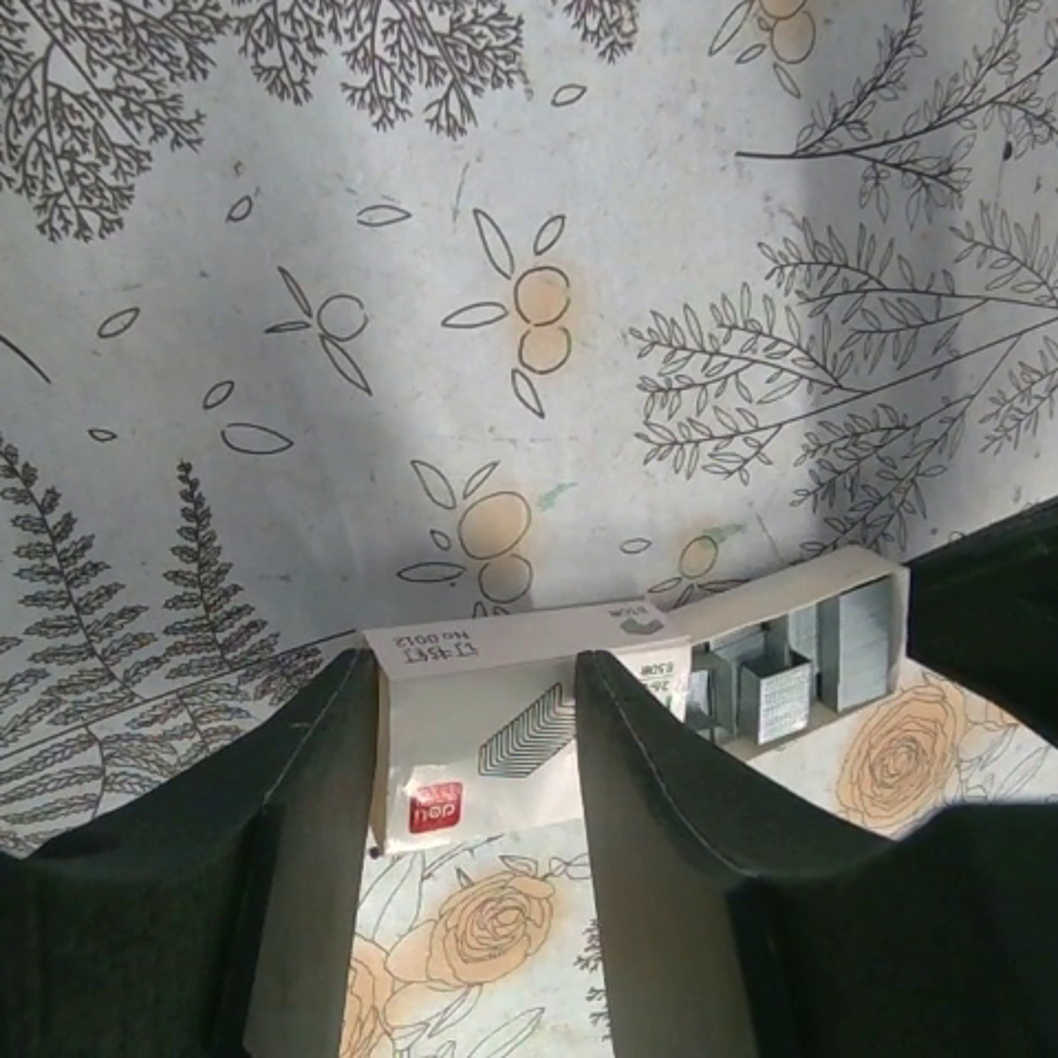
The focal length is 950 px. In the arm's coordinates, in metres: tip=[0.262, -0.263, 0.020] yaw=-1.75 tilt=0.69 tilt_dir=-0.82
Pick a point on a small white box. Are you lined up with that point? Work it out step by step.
Small white box: pixel (479, 761)
Going straight down, the gripper lands at: (479, 658)
Gap right in the picture ≈ -0.002 m
Gap up in the picture ≈ -0.015 m
Picture right, in the arm's axes = (cos(yaw), sin(yaw)) = (cos(-1.75), sin(-1.75)) = (-0.178, -0.984)
Picture up, in the arm's axes = (-sin(yaw), cos(yaw)) = (0.984, -0.178)
Move = gap right × picture right + gap up × picture up = -0.002 × (-0.178, -0.984) + (-0.015) × (0.984, -0.178) = (-0.014, 0.005) m
Goal = tip + move = (0.262, -0.263) + (-0.014, 0.005) = (0.248, -0.258) m
Length of the move = √((-0.014)² + 0.005²) = 0.015 m
Lined up (within 0.02 m)? 0.015 < 0.02, so yes
